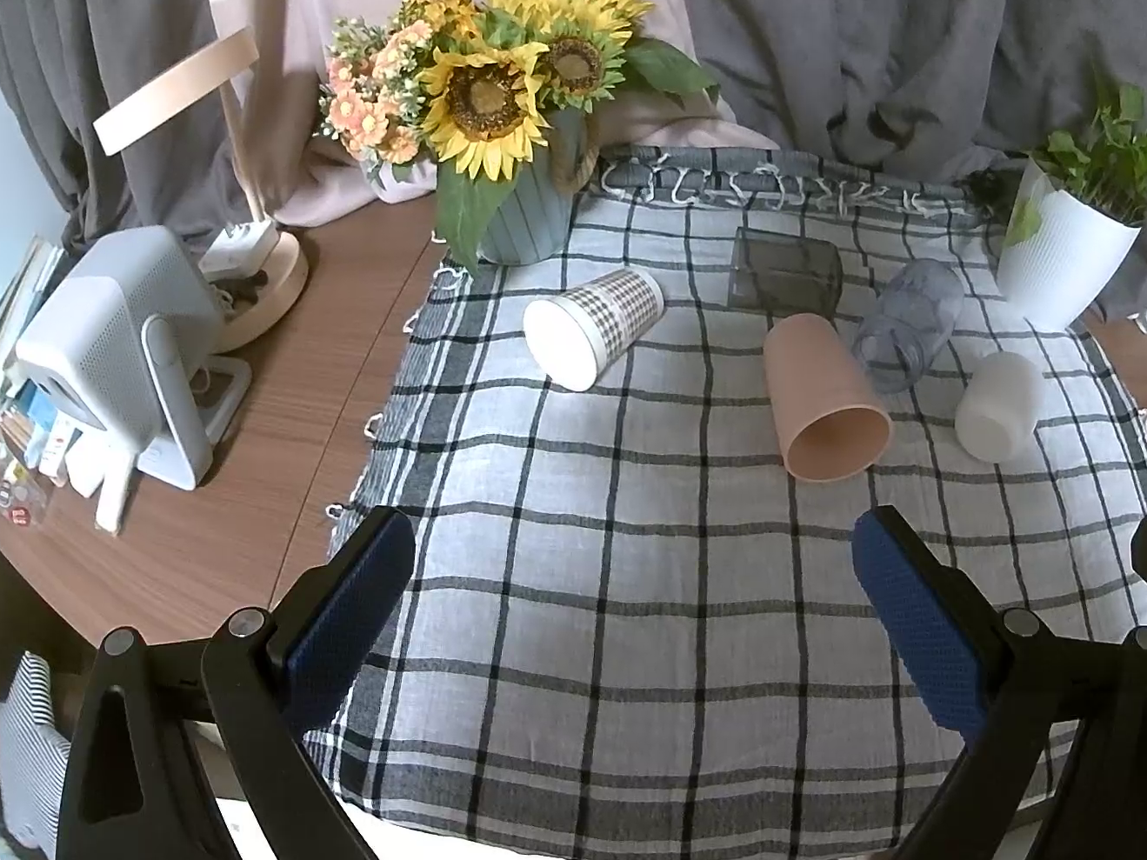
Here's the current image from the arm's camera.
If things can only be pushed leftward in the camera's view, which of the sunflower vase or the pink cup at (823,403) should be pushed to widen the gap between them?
the sunflower vase
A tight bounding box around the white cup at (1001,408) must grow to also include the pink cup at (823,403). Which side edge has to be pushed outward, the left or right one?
left
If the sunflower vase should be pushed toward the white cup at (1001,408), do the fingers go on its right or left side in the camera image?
left
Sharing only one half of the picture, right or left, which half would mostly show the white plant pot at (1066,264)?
right
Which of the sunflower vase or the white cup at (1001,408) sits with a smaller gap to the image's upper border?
the sunflower vase
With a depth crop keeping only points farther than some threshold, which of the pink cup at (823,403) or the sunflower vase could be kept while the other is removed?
the sunflower vase
